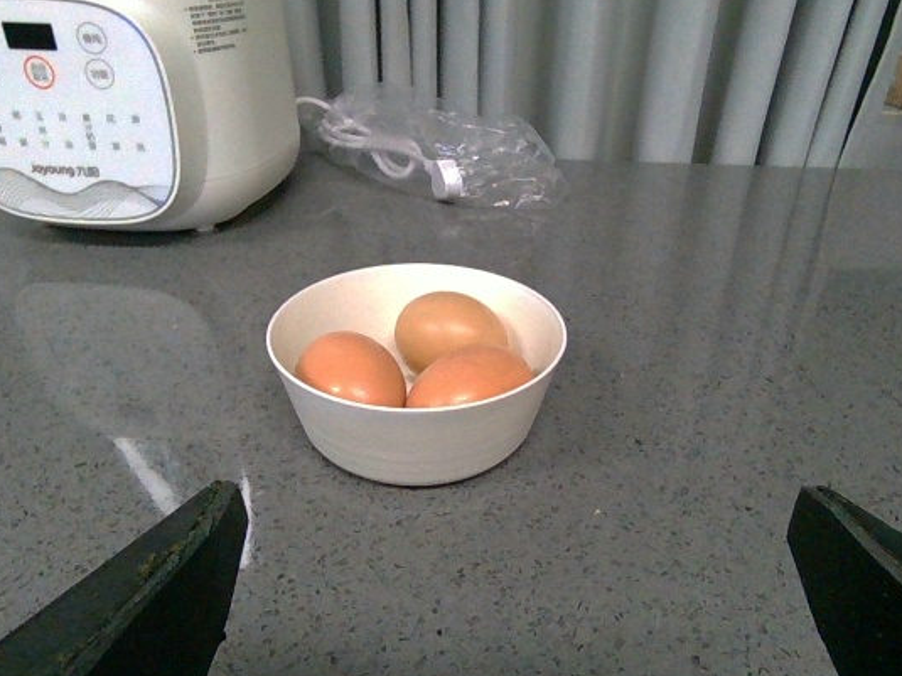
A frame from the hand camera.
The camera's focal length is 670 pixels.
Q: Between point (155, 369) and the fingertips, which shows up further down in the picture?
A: The fingertips.
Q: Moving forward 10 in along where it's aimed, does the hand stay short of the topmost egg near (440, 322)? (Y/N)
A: N.
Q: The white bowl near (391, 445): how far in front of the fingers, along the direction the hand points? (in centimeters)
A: 11.0 cm.
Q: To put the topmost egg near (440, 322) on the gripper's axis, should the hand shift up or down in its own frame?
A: Down.
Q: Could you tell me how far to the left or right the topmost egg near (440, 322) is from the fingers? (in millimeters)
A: Left 13 mm.
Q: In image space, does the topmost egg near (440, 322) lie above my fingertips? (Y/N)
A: Y.
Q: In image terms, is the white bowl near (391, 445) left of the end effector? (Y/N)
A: Y.
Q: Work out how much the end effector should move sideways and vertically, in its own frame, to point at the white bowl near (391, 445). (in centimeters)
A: Left 2.9 cm / down 7.5 cm.
